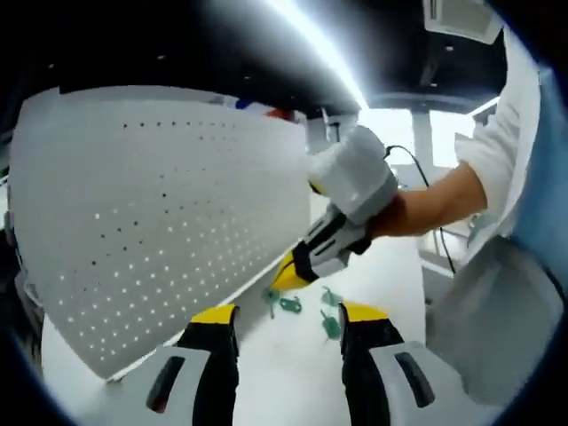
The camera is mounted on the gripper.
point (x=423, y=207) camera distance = 15.0 cm
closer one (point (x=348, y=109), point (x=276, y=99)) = Point (x=276, y=99)
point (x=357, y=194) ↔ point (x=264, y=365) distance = 24.5 cm
